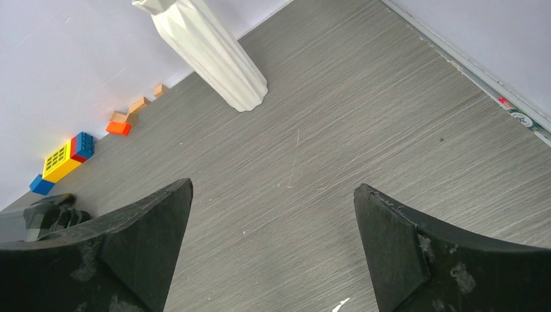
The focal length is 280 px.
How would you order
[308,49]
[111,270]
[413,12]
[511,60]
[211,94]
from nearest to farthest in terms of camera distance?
[111,270] → [511,60] → [413,12] → [308,49] → [211,94]

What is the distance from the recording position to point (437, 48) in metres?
0.402

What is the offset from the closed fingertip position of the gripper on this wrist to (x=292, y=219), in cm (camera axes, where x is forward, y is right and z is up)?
(24.0, 2.5, -7.0)

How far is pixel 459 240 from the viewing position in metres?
0.074

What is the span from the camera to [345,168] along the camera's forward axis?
38.7cm

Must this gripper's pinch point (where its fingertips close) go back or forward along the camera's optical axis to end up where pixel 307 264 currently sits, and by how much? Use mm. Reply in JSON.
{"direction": "forward", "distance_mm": 208}

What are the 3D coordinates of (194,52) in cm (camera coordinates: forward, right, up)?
(39.2, -11.6, 14.7)

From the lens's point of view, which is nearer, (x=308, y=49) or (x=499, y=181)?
(x=499, y=181)

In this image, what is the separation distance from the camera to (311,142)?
1.404 feet

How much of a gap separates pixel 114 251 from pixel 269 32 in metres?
0.579

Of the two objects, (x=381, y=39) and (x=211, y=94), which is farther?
(x=211, y=94)

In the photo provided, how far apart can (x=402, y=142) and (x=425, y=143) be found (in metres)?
0.027

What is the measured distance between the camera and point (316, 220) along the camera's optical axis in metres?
0.375

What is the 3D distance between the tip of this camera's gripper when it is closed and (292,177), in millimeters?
270

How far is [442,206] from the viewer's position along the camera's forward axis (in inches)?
12.49

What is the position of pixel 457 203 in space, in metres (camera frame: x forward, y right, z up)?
(0.312, 0.202, -0.052)

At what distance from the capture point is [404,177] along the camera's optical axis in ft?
1.142

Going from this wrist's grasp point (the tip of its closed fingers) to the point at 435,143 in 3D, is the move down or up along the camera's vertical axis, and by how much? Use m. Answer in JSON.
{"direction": "up", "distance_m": 0.033}

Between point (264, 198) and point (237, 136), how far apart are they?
0.445ft

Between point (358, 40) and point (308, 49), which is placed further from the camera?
point (308, 49)

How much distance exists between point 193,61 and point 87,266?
0.385 meters

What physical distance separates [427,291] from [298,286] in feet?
0.981

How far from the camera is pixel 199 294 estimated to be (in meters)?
0.406

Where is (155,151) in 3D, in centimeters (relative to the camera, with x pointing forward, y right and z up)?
(58.4, -25.4, 1.2)

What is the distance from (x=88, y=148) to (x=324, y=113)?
59.4 cm

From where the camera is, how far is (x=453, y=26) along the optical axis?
0.377 meters

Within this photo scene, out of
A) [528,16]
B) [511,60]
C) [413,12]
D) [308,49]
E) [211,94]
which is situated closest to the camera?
[528,16]
